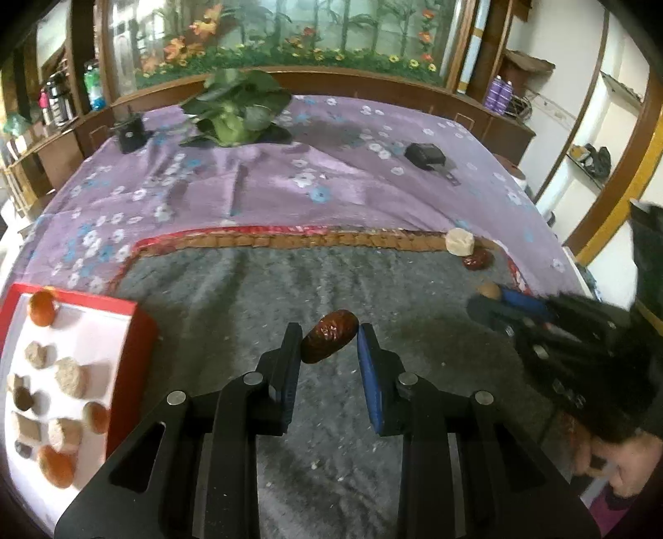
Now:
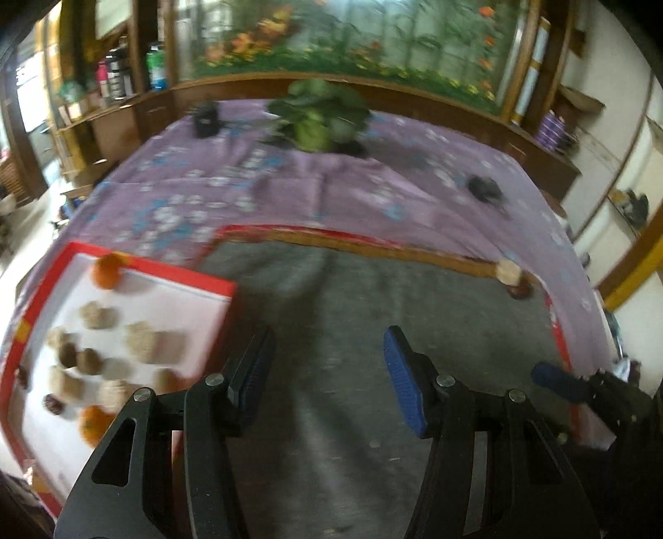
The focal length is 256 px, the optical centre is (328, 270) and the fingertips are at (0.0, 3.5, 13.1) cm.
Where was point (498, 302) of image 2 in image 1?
[451, 278]
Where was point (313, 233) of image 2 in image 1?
[223, 232]
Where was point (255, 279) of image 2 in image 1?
[168, 293]
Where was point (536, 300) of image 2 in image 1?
[498, 268]
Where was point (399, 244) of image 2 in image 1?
[322, 228]
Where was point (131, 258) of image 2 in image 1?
[56, 291]
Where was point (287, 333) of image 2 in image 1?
[204, 349]
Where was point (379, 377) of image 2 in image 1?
[311, 388]
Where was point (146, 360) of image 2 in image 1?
[77, 395]
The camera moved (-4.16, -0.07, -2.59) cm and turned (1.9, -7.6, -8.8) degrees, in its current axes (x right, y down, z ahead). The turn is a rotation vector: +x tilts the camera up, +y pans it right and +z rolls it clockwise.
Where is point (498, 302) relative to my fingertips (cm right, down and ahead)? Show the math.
Same point in image 1: (451, 278)
Lens distortion: too large to triangulate
Depth ~ 21.9 cm
Right of the camera ~ 17.5 cm
Down from the camera ~ 3.3 cm
Offset = (right, down, depth) - fingertips = (17.5, 3.3, 21.9) - (0.0, 3.5, 13.1) = (17.5, -0.2, 8.8) cm
Would closing now pinch that exact spot? no
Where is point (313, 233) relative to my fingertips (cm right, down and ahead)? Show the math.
Same point in image 1: (223, 232)
Lens distortion: too large to triangulate
Depth ~ 24.2 cm
Right of the camera = (x - centre x) * depth / focal length = (313 - 328) * 24.2 / 256 = -1.4 cm
Down from the camera = (y - centre y) * depth / focal length = (233 - 270) * 24.2 / 256 = -3.5 cm
Offset = (right, down, depth) - fingertips = (-1.4, -3.5, 24.2) - (0.0, 3.5, 13.1) = (-1.4, -7.0, 11.1) cm
Would closing now pinch that exact spot? no
